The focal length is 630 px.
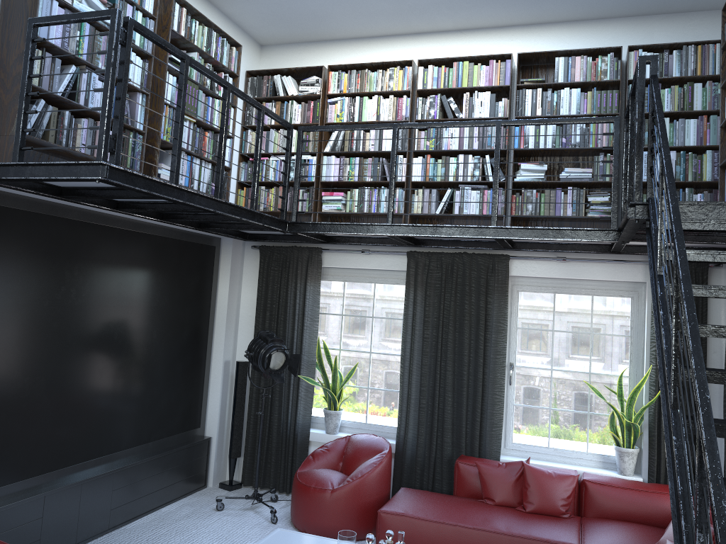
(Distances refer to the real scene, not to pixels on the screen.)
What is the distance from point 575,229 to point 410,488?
255cm

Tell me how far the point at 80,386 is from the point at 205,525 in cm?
155

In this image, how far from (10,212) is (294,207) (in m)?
2.15

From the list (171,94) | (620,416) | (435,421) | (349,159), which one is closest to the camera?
(171,94)

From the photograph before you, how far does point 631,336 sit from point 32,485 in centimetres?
473

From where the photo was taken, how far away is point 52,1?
3.74 m

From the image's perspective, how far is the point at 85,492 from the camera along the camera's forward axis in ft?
15.0

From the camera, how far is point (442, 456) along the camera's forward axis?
18.1ft

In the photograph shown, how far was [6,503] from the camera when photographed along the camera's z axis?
3951mm

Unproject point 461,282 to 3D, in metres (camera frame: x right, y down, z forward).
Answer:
(0.89, 0.33, 5.67)

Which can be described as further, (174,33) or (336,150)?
(336,150)

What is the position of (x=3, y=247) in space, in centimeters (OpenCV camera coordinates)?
(-225, 0, 392)

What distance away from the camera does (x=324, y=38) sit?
6407 mm

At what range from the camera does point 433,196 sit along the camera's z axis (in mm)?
5650

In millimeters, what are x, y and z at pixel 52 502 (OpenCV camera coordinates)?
(-2114, 1740, 4272)

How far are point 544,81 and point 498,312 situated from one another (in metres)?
2.05

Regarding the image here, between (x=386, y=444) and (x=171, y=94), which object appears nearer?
(x=171, y=94)

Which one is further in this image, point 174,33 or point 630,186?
point 174,33

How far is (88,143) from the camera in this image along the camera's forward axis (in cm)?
407

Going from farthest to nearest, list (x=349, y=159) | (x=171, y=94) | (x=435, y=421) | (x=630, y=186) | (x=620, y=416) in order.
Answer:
(x=349, y=159), (x=435, y=421), (x=620, y=416), (x=171, y=94), (x=630, y=186)

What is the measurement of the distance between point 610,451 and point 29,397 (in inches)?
179

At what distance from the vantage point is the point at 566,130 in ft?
17.5

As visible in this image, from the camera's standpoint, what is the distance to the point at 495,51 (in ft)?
19.3
